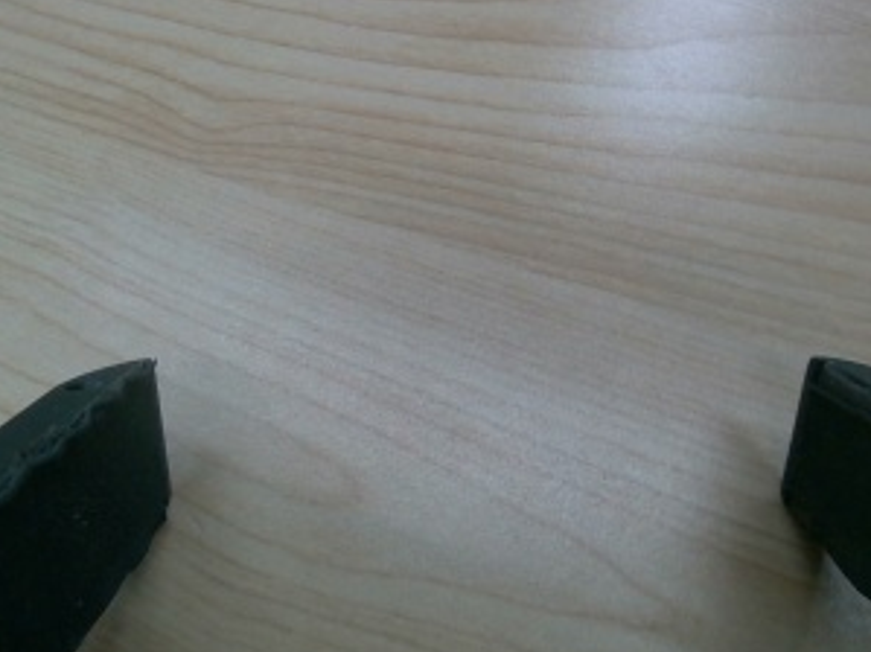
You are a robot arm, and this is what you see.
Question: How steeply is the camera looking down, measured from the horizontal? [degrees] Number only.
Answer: 63

